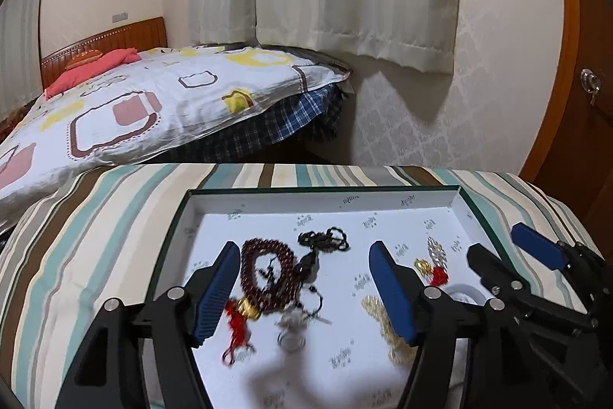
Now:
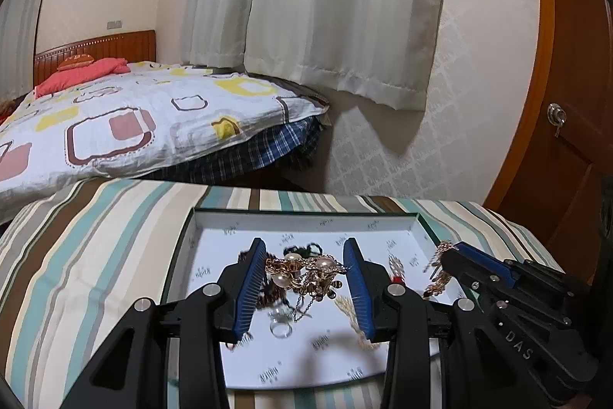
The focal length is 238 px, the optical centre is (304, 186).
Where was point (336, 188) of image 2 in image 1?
[364, 159]
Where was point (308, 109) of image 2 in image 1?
[327, 76]
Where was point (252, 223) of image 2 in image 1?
[261, 205]
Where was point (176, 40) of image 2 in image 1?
[185, 23]
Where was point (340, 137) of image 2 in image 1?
[364, 105]
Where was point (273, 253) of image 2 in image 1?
[285, 242]
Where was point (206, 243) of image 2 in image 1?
[205, 231]
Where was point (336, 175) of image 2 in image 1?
[362, 145]
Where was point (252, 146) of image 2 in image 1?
[269, 119]
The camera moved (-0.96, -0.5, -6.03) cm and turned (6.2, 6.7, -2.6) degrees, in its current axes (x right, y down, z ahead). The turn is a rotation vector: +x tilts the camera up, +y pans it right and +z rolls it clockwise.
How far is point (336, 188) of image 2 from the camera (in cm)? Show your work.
Match in image 1: (364, 159)
Lens distortion: small
Without the rotation = (364, 159) rotated by (-6.2, -6.7, 2.6) degrees = (335, 187)
Disparity in x = 335 − 336 = -1 px, too small to triangulate
Depth ≈ 107.4 cm
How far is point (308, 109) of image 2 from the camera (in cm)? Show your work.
Match in image 1: (327, 76)
Lens distortion: too large to triangulate
Depth ≈ 86.1 cm
